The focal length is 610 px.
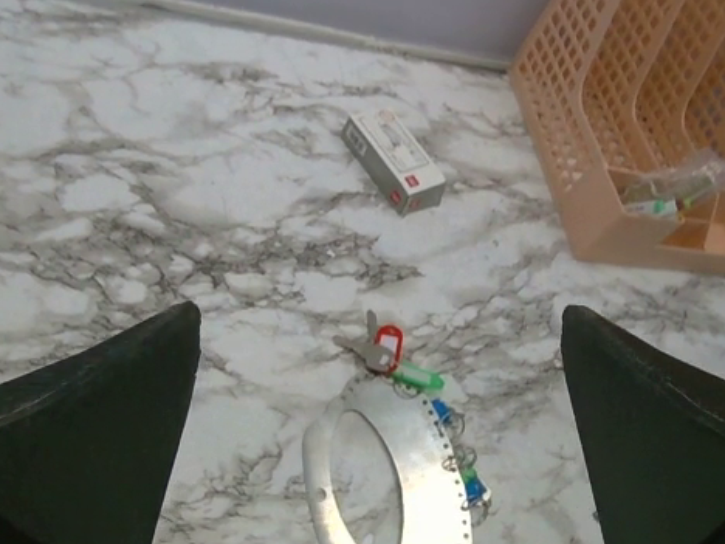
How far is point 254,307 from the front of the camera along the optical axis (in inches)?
19.91

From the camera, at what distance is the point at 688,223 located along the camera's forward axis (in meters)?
0.663

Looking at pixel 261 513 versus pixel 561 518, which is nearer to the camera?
pixel 261 513

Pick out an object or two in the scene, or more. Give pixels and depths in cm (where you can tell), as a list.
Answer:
- keyring (374, 516)
- white rectangular cardboard box (395, 163): 60.1 cm

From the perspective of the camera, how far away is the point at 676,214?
60.6cm

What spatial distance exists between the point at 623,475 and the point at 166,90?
0.590 m

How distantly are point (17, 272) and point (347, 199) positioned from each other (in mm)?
285

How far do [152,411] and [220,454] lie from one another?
1.088 feet

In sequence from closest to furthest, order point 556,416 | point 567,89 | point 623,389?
1. point 623,389
2. point 556,416
3. point 567,89

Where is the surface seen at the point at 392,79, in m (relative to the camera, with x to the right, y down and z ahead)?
(0.037, -0.234, 0.728)

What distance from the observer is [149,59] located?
619mm

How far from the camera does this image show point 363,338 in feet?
1.712

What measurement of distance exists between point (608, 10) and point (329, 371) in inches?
19.22

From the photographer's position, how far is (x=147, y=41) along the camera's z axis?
2.074 ft

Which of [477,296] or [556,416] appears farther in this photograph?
[477,296]

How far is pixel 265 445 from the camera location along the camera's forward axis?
44.9 cm

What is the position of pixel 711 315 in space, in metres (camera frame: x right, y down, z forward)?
(0.409, 0.051, 0.681)

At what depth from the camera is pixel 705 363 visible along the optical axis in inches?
25.04
